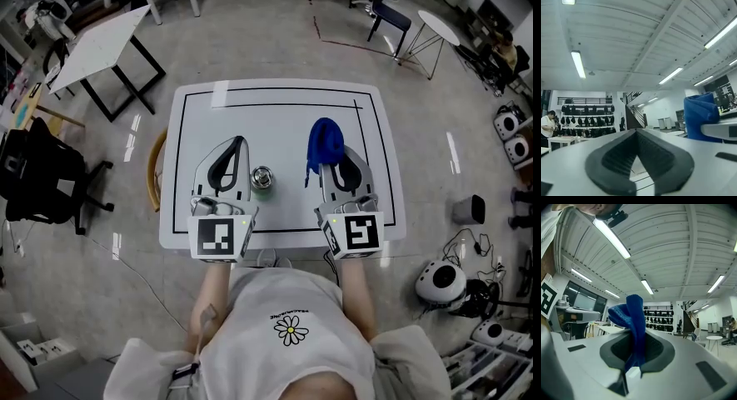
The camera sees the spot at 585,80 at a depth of 333 centimeters.
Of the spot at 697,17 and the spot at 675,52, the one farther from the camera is the spot at 675,52.
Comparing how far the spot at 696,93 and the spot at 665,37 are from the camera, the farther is the spot at 696,93.
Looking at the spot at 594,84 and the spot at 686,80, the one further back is the spot at 686,80.
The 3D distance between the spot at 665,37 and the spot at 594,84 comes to 345 centimeters.
